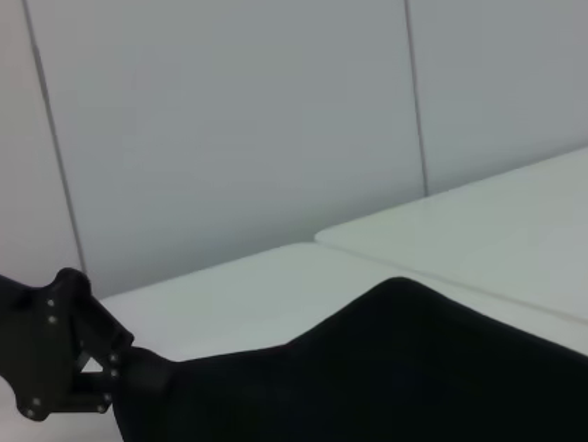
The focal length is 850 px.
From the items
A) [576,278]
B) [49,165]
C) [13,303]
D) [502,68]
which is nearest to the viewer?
[13,303]

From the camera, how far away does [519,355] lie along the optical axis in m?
0.51

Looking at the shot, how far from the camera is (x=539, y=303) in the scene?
0.60 meters

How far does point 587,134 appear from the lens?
1.08m

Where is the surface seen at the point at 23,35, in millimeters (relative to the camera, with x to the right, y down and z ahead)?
(-235, -161, 746)

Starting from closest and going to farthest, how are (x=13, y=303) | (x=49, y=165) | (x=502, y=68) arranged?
(x=13, y=303) → (x=49, y=165) → (x=502, y=68)

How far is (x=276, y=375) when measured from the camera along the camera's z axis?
21.33 inches

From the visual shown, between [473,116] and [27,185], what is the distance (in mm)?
505

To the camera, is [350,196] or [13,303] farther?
[350,196]

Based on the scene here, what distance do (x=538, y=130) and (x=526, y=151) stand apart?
0.03 metres

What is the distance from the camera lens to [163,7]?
0.80m

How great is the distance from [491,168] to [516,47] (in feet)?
0.47

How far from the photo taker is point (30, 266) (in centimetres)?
77.7

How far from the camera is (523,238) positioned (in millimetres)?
758

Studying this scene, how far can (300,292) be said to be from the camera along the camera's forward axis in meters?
0.71

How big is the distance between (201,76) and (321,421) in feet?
1.45

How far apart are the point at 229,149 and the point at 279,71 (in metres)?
0.10

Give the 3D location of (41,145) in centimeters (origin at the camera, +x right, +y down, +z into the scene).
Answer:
(-22.5, -6.7, 76.7)

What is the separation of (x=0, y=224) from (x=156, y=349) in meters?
0.23

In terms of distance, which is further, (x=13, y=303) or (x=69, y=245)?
(x=69, y=245)

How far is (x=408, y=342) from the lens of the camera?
0.55 m

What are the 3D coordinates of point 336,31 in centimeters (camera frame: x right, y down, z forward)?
(4.5, -19.7, 88.2)
